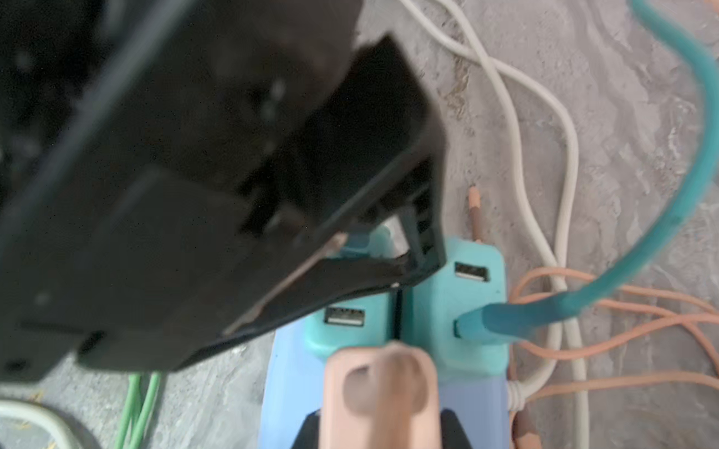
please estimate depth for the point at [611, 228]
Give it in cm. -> 21 centimeters
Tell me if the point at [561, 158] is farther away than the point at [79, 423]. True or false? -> true
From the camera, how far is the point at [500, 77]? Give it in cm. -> 25 centimeters
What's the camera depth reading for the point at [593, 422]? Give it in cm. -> 17 centimeters
